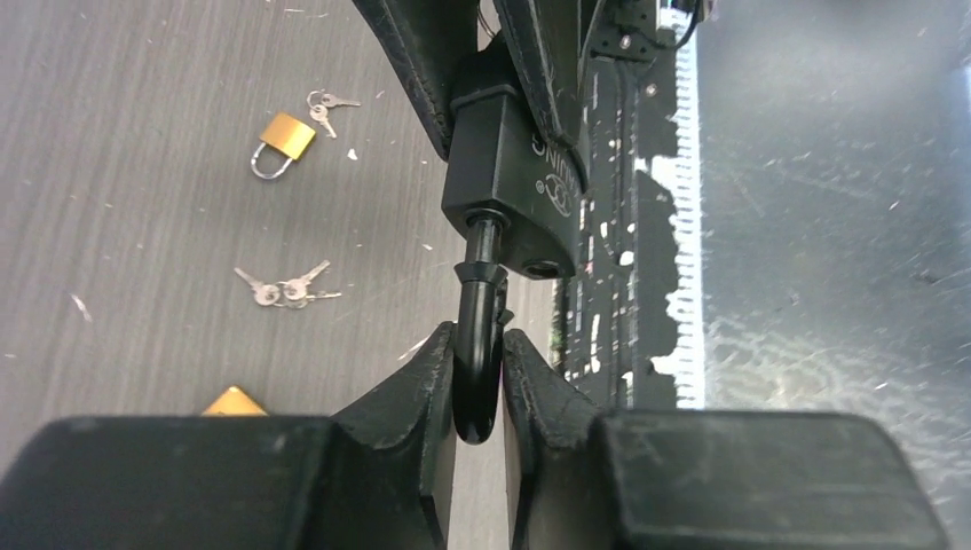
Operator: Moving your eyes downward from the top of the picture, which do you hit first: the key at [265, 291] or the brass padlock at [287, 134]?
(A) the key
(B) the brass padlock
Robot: (B)
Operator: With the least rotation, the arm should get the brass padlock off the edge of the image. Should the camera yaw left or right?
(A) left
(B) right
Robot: (B)
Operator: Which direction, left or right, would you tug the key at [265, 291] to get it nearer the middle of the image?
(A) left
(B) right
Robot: (B)
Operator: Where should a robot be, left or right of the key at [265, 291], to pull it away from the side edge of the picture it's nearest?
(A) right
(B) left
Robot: (A)
